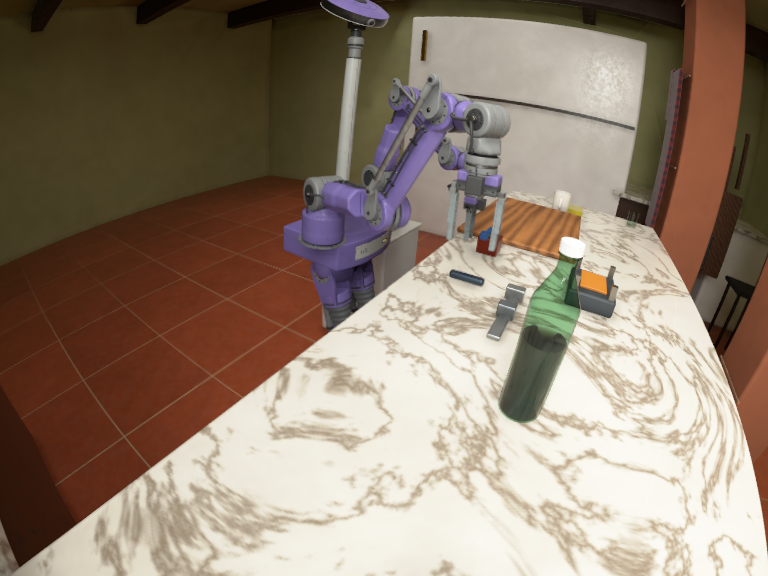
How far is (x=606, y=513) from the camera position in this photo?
384 mm

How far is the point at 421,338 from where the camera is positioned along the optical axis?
2.445 feet

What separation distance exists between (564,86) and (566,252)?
125.03 inches

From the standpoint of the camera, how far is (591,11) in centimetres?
265.0

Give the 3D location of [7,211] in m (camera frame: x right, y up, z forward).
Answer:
(-4.424, 0.899, 2.670)

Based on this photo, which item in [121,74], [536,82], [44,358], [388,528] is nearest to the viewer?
[388,528]

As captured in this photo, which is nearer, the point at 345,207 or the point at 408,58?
the point at 345,207

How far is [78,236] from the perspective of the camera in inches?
139.92

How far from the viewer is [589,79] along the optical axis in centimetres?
255.0

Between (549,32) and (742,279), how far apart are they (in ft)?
9.441

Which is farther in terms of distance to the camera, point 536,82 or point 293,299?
point 536,82

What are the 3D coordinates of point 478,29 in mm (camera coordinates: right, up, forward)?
(895, 2448, 2840)

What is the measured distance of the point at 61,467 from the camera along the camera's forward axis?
110.8 cm

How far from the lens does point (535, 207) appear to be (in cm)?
173.5

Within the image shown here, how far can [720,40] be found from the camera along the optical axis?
46.48 inches

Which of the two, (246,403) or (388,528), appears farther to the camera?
(246,403)

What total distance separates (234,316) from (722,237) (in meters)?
3.910

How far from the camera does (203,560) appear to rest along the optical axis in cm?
31.2

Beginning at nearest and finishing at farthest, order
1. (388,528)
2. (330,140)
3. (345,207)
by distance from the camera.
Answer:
(388,528) → (345,207) → (330,140)

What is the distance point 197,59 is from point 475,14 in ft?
13.089

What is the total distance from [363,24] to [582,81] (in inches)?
102.40

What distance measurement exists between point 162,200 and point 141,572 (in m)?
5.613

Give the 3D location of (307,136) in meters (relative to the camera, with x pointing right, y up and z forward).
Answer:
(-1.275, 2.524, 5.738)
